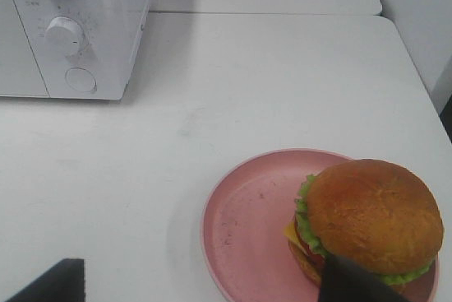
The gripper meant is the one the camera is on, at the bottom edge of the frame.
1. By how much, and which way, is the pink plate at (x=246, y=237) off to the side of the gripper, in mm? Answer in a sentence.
The lateral shift required before the jaws line up with the pink plate at (x=246, y=237) is 50 millimetres to the right.
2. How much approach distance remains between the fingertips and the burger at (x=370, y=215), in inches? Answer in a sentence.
The gripper's remaining advance to be level with the burger at (x=370, y=215) is 6.7 inches.
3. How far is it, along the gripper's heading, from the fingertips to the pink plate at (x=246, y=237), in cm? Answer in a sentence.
Along the gripper's pointing direction, the pink plate at (x=246, y=237) lies ahead of the fingertips by 25.6 centimetres.
